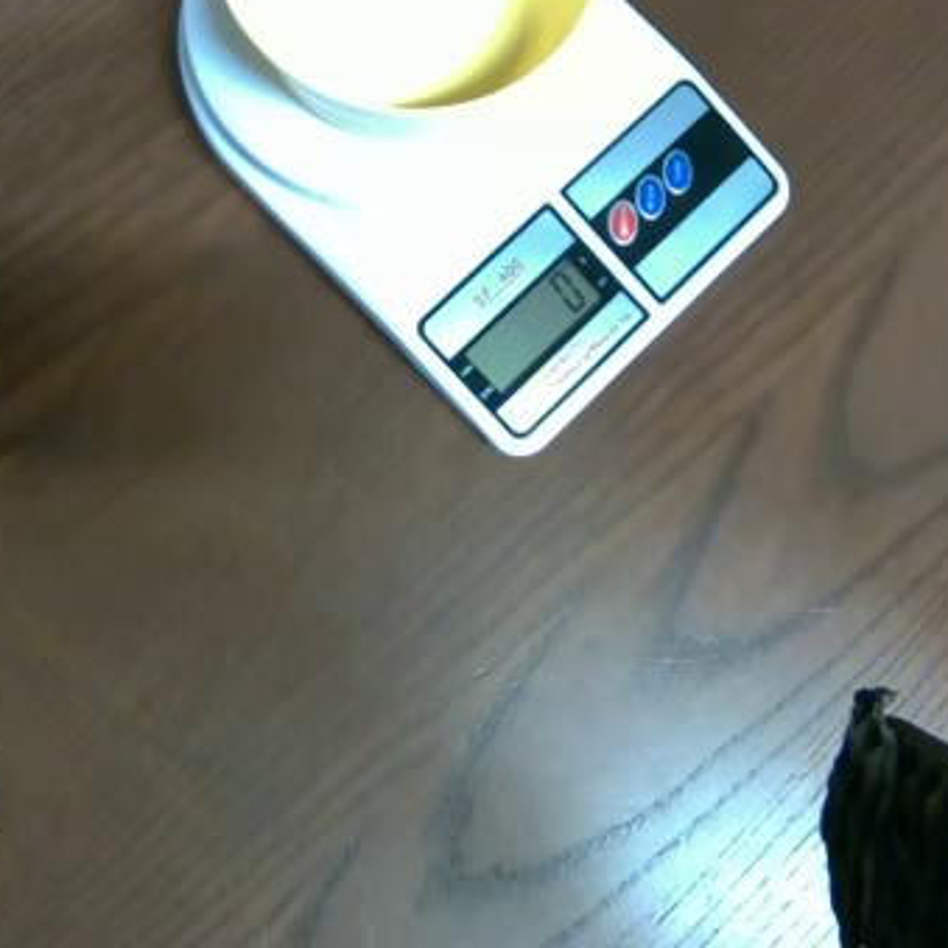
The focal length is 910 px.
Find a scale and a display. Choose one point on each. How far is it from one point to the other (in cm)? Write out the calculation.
Scale: pixel (527, 230), depth ~ 32.7 cm
Display: pixel (546, 314), depth ~ 32.7 cm
Difference across the image ~ 3.1 cm
Depth difference = 32.7 - 32.7 = 0.0 cm
Total distance = sqrt(difference across the image**2 + depth difference**2) = sqrt(3.1**2 + 0.0**2) = 3.1 cm
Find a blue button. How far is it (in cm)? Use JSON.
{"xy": [675, 169], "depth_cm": 33.6}
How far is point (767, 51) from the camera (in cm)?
36.6
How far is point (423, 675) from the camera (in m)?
0.326
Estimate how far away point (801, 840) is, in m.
0.325
